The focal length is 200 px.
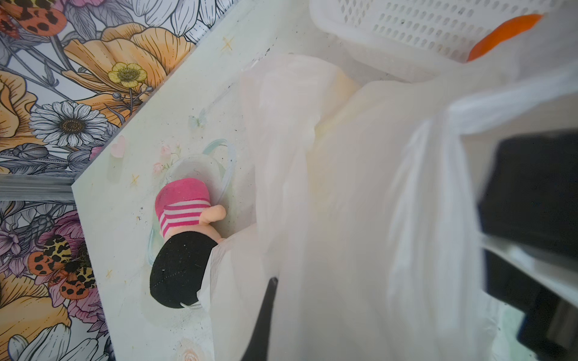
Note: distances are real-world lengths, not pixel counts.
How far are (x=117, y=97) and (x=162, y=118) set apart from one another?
4.66 inches

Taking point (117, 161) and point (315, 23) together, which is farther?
point (117, 161)

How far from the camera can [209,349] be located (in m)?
0.342

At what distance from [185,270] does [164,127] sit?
0.286 m

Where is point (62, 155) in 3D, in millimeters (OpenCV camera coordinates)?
(-539, -56, 460)

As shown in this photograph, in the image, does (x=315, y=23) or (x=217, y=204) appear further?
(x=217, y=204)

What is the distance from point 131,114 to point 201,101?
0.227 meters

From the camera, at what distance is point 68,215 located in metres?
0.506

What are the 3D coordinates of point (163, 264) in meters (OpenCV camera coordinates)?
(-0.171, 0.107, 0.274)

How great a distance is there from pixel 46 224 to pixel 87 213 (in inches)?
3.71

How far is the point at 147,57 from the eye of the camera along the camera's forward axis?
15.47 inches

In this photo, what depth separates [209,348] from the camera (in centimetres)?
34.2

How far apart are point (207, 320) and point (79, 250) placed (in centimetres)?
41.1

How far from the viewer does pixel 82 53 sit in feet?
1.081

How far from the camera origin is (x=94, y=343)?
1.417 ft

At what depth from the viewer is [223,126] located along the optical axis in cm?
36.4

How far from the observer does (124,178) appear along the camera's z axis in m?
0.438

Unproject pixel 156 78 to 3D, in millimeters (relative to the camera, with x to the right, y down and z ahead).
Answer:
(-296, -213, 436)

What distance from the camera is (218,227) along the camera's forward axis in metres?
0.351

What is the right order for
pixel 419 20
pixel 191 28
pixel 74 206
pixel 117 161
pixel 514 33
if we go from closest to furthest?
pixel 514 33 < pixel 419 20 < pixel 191 28 < pixel 117 161 < pixel 74 206

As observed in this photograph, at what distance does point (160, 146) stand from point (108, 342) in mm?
430

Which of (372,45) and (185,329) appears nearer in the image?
(372,45)

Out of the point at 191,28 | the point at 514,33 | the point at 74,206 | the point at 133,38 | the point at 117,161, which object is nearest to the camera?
the point at 514,33
